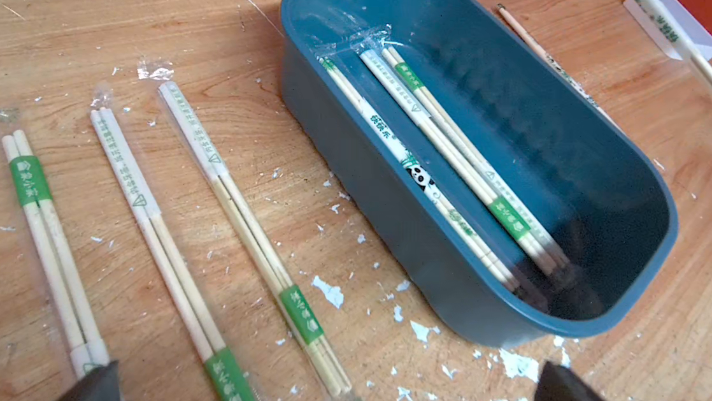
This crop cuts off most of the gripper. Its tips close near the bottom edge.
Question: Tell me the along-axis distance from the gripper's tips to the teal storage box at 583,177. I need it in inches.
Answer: 7.5 inches

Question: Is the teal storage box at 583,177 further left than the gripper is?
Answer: No

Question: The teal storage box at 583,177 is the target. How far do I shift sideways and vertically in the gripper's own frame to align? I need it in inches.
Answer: 7.0 inches to the right, then 2.5 inches down

